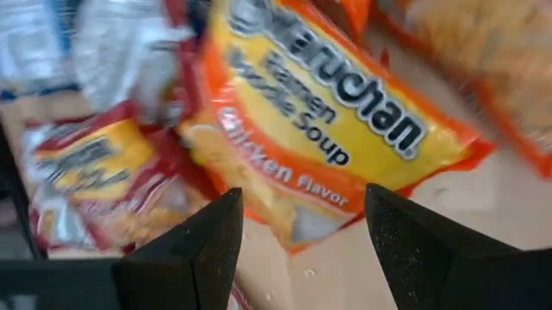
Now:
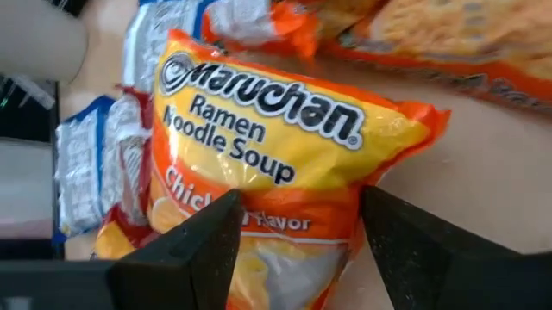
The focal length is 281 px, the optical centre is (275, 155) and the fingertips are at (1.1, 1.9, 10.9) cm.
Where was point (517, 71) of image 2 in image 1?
[487, 94]
